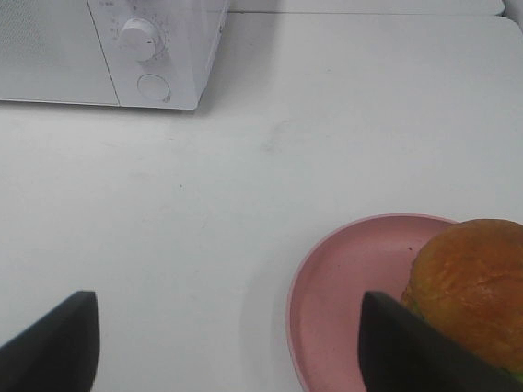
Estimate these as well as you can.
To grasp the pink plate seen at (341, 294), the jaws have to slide right.
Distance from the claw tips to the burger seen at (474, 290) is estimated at 8.5 inches.
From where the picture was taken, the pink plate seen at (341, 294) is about 14.6 inches away.
